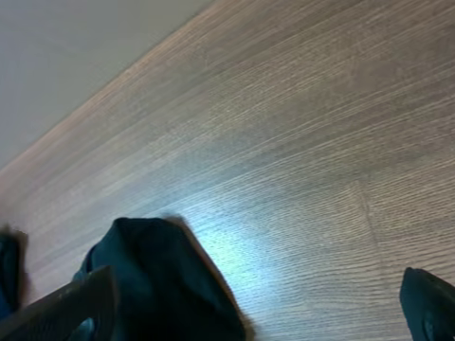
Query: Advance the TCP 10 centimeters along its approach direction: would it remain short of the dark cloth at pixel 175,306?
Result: Yes.
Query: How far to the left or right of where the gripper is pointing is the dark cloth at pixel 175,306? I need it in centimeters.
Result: 9.5 centimeters to the left.
